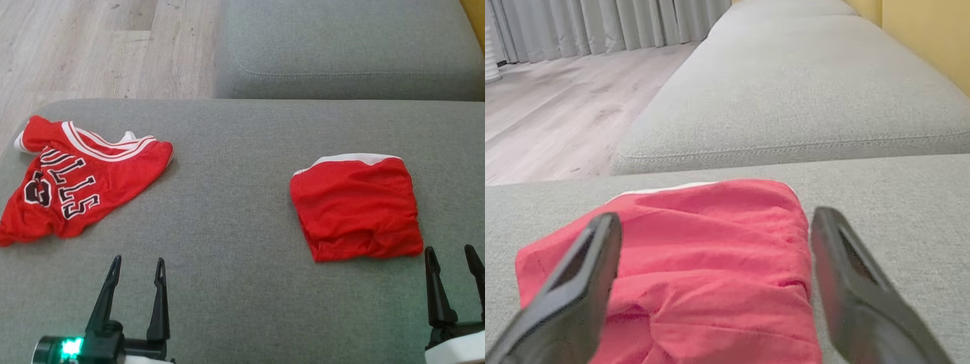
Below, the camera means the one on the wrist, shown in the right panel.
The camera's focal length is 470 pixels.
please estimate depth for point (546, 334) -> 0.08 m.
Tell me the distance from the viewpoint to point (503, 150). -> 1.87 m.
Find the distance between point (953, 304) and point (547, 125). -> 2.13 m.
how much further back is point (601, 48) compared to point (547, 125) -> 1.75 m.
